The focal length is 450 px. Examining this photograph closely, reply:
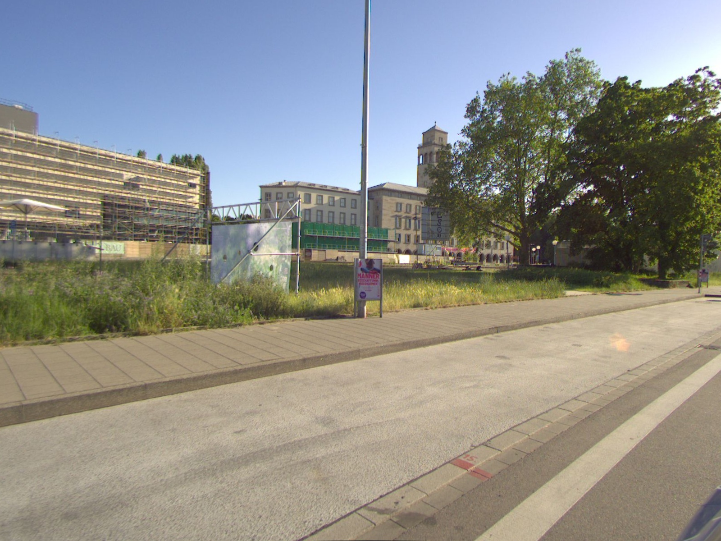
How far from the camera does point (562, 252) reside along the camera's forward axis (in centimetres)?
6101

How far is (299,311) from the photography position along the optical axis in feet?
31.3

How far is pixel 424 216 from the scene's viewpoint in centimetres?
4931

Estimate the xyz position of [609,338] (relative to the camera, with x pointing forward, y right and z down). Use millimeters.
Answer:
(9260, 5210, 1365)

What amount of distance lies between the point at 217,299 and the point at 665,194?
27.1 metres

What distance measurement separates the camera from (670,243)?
107 ft

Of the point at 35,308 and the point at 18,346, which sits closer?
the point at 18,346

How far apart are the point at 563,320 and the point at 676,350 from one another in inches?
128

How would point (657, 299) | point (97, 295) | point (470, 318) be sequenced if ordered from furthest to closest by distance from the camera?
point (657, 299)
point (470, 318)
point (97, 295)

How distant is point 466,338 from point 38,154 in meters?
87.1

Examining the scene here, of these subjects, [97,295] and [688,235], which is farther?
[688,235]

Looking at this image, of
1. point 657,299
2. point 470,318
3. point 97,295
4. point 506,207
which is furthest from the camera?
point 506,207

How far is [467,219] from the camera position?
57.4 meters

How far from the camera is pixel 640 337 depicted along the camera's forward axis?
9.48 meters

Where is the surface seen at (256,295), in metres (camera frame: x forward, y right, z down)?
(9.17, -2.11, 0.48)

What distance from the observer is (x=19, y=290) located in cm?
659

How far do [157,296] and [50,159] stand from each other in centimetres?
8568

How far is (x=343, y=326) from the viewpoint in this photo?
8273 mm

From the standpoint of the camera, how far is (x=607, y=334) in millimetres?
9658

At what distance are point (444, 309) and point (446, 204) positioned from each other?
38759 millimetres

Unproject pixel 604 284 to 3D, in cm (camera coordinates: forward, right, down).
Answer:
(2357, 1306, 73)

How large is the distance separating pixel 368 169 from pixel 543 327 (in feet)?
17.1

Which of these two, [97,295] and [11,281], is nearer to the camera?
[11,281]
